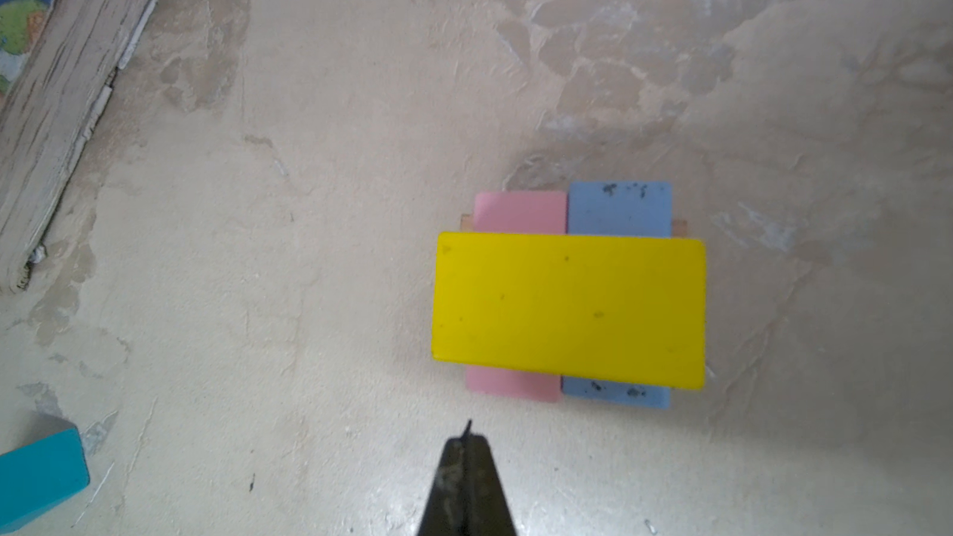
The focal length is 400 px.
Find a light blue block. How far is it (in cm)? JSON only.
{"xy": [27, 479], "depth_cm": 19.1}
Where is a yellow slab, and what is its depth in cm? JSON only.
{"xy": [577, 305], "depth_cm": 9.1}
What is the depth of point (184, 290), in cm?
19.6
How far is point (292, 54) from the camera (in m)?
0.19
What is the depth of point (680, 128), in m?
0.14
